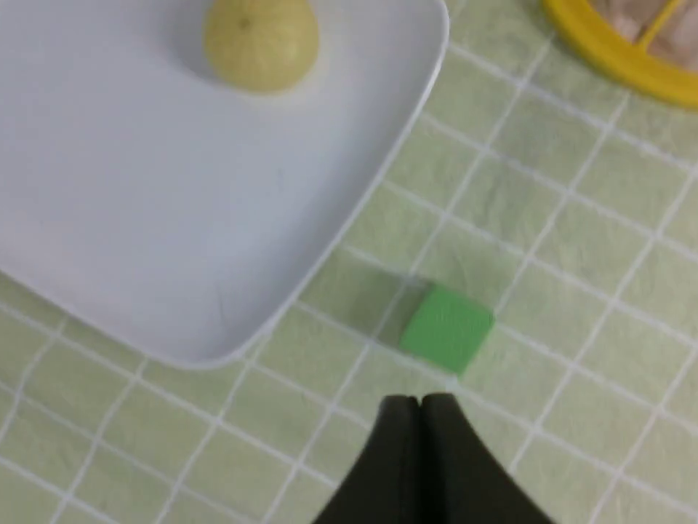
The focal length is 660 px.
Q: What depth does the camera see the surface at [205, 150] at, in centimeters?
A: That's 33.9 centimeters.
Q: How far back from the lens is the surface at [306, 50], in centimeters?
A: Roughly 31.3 centimeters.
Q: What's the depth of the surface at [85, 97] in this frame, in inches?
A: Depth: 13.5 inches.
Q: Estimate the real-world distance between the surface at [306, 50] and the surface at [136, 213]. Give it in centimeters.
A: Estimated: 12.0 centimeters.
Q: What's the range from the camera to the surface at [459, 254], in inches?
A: Approximately 12.9 inches.
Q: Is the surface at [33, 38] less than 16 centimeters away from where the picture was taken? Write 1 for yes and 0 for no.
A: 0
